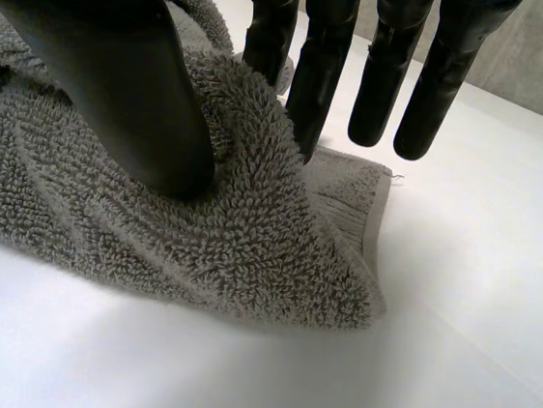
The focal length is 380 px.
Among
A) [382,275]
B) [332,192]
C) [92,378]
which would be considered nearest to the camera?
[92,378]

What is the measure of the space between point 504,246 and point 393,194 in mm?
71

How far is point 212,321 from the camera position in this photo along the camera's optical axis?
136 millimetres

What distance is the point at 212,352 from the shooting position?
127mm

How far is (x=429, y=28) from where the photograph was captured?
2.124ft

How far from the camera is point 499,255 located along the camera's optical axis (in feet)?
0.706

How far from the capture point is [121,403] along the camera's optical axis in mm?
110

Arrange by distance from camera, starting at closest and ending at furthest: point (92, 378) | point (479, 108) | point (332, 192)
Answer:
point (92, 378) < point (332, 192) < point (479, 108)

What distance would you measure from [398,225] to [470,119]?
310 mm

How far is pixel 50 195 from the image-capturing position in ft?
0.456

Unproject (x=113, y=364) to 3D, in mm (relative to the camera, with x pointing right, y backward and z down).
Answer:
(-49, -119, 50)

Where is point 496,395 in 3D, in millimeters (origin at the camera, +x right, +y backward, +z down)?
(83, -140, 71)

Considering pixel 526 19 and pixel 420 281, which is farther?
pixel 526 19

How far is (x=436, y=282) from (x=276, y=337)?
0.092 meters

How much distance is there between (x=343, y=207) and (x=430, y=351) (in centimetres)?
9.3

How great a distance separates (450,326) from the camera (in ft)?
0.533

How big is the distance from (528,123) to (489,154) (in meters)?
0.213

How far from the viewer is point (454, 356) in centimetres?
15.0

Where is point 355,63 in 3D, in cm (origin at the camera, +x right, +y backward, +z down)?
(12.7, -56.9, -21.3)

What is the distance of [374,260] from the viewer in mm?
184

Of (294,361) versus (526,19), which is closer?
(294,361)

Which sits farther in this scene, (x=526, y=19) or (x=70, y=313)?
(x=526, y=19)
